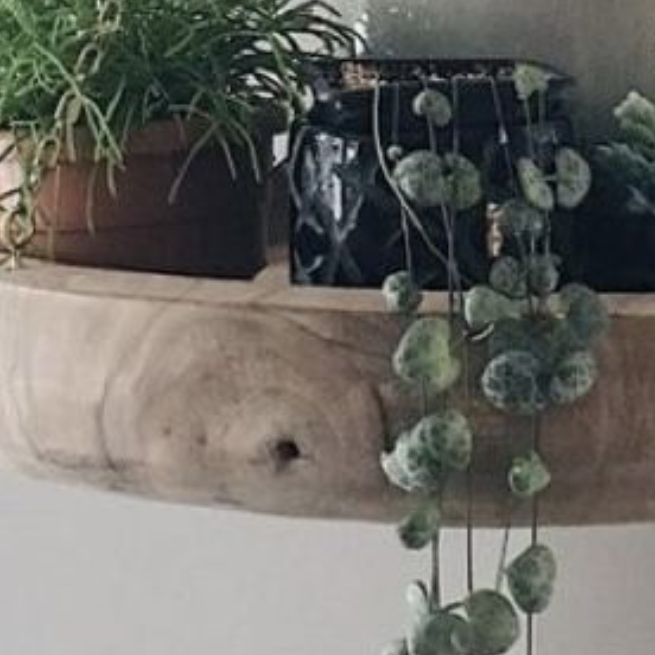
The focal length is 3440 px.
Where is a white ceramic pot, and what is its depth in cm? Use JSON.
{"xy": [596, 3], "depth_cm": 125.9}
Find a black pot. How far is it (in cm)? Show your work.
Location: (388, 124)
Endpoints: (290, 221), (570, 96)
Size in pixels = sqrt((570 - 290)^2 + (221 - 96)^2) = 307 px
True size: about 10.5 cm
Depth = focal length * true size / size in pixels = 3440 * 10.5 / 307 = 117.7 cm
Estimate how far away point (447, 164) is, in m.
1.153
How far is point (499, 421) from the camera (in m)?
1.099
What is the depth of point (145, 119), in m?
1.287
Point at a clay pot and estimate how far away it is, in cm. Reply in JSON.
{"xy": [141, 205], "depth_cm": 128.0}
